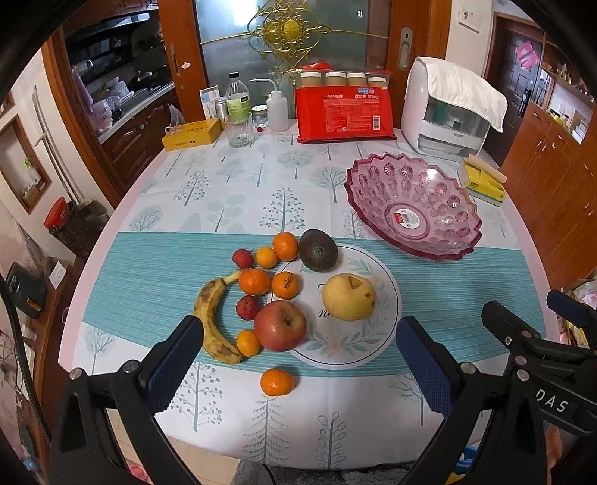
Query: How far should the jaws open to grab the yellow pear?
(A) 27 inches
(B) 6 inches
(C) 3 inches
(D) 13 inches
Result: C
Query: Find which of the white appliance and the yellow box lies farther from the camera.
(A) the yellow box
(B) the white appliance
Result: A
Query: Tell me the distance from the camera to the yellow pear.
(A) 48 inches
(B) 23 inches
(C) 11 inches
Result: C
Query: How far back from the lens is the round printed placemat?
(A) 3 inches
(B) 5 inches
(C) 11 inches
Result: C
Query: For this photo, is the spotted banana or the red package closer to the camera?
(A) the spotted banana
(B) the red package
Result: A
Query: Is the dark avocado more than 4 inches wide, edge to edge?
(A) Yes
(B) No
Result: B
